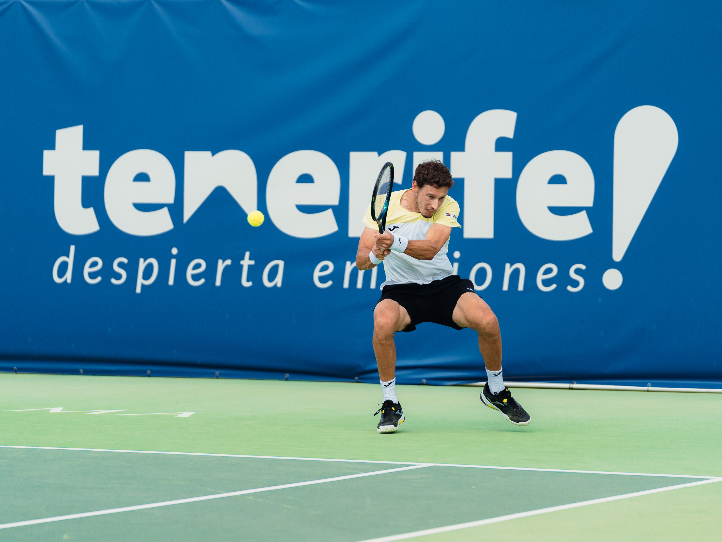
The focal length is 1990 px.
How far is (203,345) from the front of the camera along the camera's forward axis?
14.5m

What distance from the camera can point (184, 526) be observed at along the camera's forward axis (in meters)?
5.02

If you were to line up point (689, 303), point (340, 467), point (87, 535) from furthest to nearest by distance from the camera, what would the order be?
point (689, 303) → point (340, 467) → point (87, 535)

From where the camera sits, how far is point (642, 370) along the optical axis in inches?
521

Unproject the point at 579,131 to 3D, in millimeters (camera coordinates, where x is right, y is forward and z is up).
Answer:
(1480, 13484, 944)

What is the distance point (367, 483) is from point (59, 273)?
354 inches

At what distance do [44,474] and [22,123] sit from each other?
346 inches

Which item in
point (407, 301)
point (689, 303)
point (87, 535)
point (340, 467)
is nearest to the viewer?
point (87, 535)

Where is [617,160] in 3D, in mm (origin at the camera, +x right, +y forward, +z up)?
(1722, 13397, 744)

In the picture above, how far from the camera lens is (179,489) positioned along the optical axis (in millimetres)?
6011

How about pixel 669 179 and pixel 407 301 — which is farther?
pixel 669 179

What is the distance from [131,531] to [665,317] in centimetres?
867

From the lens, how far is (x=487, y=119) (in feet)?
44.9

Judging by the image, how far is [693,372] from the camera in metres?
13.2

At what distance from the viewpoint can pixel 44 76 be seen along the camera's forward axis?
15.1 meters

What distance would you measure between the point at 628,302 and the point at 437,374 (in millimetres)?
1431

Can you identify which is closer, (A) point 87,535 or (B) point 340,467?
(A) point 87,535

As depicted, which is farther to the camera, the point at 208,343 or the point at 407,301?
the point at 208,343

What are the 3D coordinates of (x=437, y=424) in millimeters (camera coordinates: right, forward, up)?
(364, 9475, -730)

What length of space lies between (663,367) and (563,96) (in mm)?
1958

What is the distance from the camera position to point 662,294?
1321 cm

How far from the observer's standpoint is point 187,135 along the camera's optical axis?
14.5 metres

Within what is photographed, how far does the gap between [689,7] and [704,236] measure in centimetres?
153
